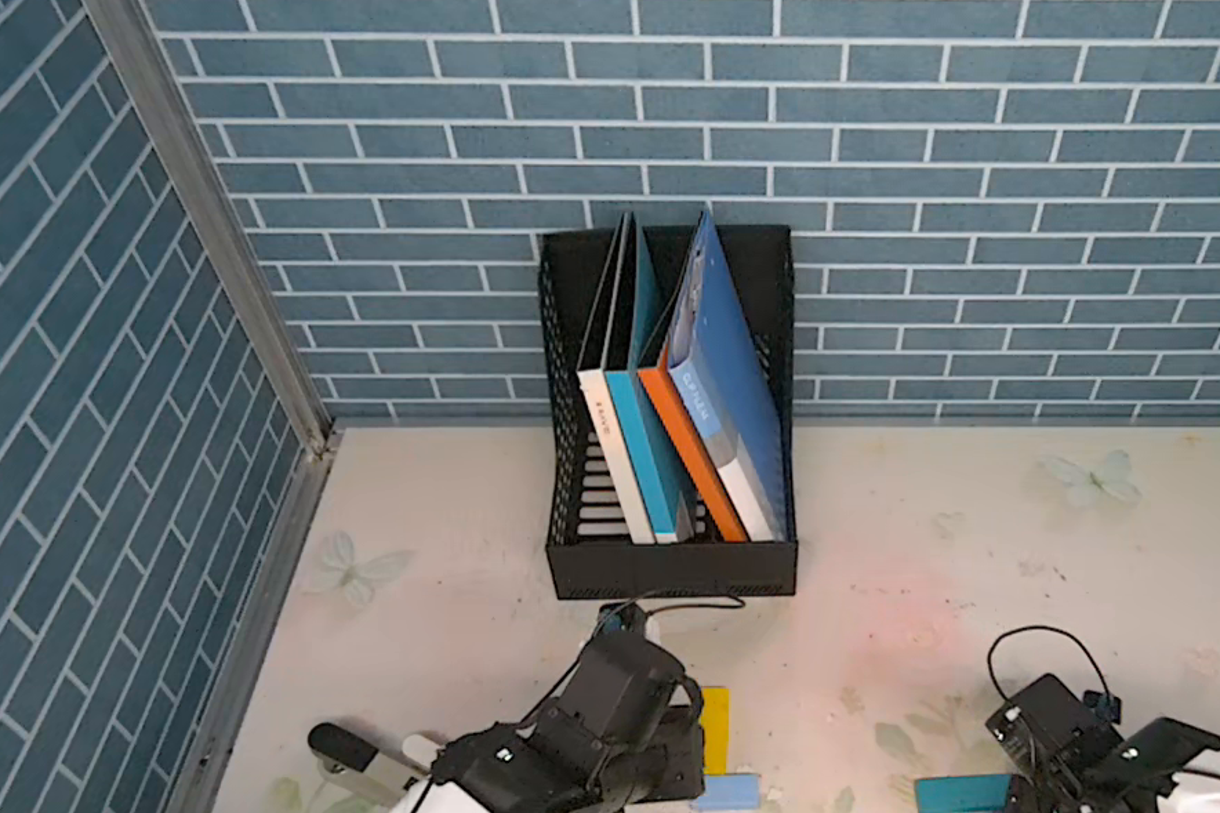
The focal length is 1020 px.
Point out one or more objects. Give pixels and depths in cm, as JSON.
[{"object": "orange book", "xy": [664, 392], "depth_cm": 87.8}, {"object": "blue folder", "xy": [725, 380], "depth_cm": 104.5}, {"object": "white book", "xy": [599, 392], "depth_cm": 86.0}, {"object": "teal book", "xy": [646, 428], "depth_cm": 89.8}, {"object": "black mesh file holder", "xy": [587, 541], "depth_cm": 109.7}]
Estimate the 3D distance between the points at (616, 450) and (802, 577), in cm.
27.6
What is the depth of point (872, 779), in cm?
95.3
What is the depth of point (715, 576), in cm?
104.5
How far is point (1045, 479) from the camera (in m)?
1.199
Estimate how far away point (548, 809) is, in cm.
57.5
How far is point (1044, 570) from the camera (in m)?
1.109
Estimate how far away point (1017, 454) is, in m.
1.215
